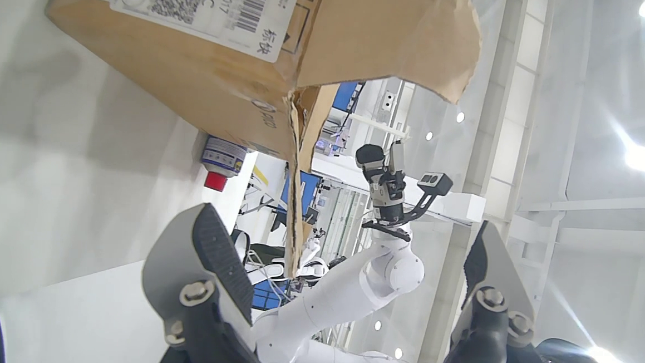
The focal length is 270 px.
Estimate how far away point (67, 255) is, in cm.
22.2
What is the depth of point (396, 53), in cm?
12.0
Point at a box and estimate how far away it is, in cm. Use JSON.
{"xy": [380, 5], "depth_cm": 13.4}
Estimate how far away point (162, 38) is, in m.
0.149
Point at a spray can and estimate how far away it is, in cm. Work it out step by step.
Pixel: (222, 158)
Opposite edges: (201, 158), (239, 172)
Apparent span = √((239 − 201)² + (172 − 158)²) = 40 px
Physical span ≈ 6.5 cm
Distance = focal length × physical span ÷ apparent span = 270 × 6.5 ÷ 40 = 43.9 cm
